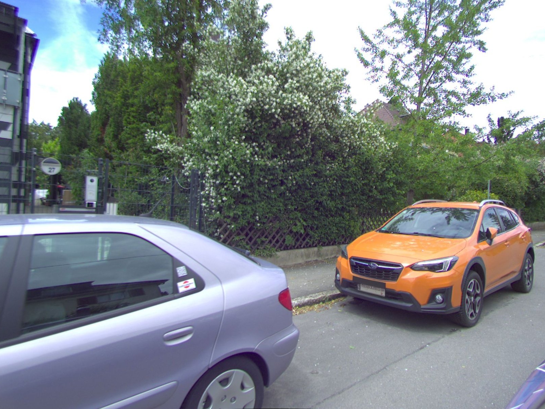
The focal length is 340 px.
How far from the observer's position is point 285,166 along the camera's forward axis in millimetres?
6932

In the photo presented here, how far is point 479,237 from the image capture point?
4666 millimetres

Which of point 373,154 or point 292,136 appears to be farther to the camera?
point 373,154

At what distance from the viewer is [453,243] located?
426 cm

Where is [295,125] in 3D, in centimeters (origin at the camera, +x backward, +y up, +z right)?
(-647, 146, 44)

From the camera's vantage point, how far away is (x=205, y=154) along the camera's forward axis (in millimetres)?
6758

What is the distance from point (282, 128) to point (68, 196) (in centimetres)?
955

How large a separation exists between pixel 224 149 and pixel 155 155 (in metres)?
4.67

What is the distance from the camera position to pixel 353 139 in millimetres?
7821

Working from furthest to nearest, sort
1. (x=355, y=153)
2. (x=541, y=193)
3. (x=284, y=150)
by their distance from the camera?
1. (x=541, y=193)
2. (x=355, y=153)
3. (x=284, y=150)

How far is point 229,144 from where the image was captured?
6.19 meters

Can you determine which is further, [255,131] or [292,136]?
[292,136]

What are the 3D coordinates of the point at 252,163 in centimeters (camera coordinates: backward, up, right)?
(-630, 74, -38)

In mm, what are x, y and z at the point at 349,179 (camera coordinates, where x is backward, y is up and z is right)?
(-7999, 567, 1841)

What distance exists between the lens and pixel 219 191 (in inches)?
251

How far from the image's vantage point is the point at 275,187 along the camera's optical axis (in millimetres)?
6980

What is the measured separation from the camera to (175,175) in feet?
26.0

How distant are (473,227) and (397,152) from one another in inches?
200

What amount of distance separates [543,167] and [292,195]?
57.8 ft

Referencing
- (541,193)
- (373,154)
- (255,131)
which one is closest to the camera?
(255,131)

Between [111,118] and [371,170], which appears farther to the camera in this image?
[111,118]

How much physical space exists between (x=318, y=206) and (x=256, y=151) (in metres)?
2.13

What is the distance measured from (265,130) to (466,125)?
728 centimetres
